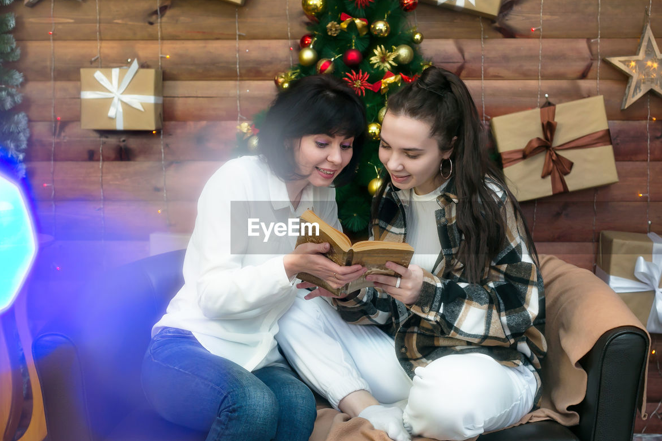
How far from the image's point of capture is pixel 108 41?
2385mm

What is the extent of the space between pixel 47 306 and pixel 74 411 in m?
1.17

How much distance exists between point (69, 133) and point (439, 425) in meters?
2.08

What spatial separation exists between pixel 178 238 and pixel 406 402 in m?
1.23

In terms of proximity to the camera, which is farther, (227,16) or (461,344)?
(227,16)

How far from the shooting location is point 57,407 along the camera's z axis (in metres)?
1.34

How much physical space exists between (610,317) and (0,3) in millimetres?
2652

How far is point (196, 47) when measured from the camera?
2376mm

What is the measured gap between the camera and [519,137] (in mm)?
2203

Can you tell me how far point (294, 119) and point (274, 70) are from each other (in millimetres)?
866

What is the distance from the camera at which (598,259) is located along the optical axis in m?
2.36

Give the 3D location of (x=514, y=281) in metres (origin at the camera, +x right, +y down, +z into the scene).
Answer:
(0.52, 0.17, 1.49)

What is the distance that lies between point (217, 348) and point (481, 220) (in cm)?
83

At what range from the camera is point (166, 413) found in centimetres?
139

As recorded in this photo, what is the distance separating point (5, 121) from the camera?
238 cm

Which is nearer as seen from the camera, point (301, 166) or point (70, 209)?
point (301, 166)

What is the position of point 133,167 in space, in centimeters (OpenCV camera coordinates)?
(-91, -24, 245)

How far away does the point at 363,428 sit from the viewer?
4.45ft

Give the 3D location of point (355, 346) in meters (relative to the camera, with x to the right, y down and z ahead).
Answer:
(0.08, 0.41, 1.69)

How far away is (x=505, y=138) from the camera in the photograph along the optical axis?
220 centimetres

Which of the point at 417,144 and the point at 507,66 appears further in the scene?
the point at 507,66
